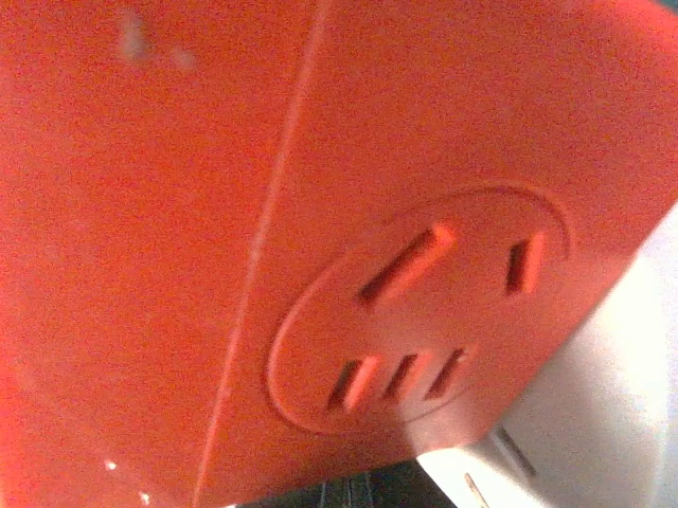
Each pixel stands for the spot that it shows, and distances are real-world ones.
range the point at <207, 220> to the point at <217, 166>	6 millimeters
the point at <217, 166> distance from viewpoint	40 millimeters
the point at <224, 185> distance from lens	42 millimeters
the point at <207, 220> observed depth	43 millimeters
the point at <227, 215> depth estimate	43 millimeters
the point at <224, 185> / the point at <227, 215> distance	3 millimeters
